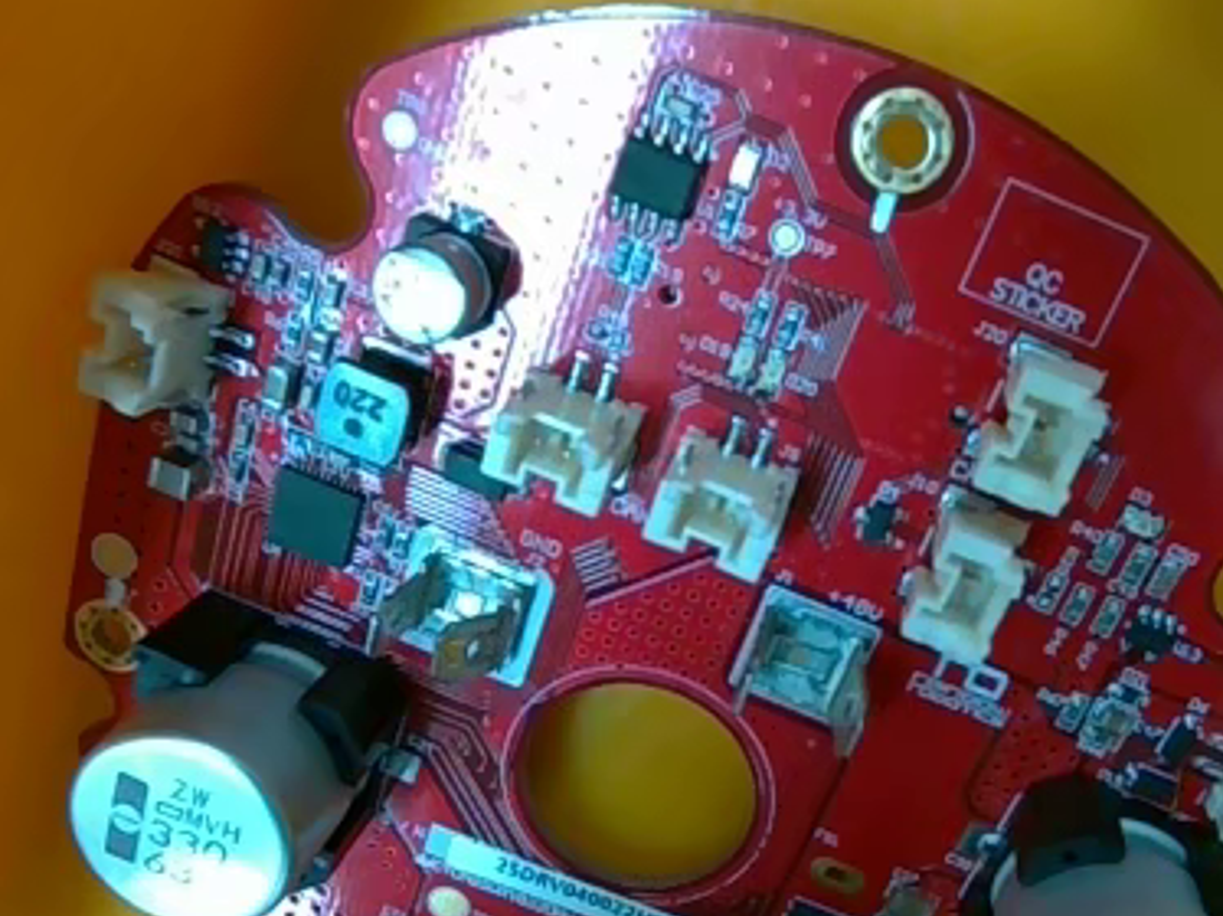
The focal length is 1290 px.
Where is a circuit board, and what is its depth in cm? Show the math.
Pixel: (734, 240)
Edge pixels: (194, 193), (1005, 817)
Span in pixels = √((1005 − 194)² + (817 − 193)²) = 1023 px
True span ≈ 7.3 cm
Distance = focal length × true span ÷ span in pixels = 1290 × 7.3 ÷ 1023 = 9.2 cm
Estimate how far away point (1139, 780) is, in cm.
9.6
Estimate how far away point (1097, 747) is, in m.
0.10
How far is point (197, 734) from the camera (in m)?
0.08
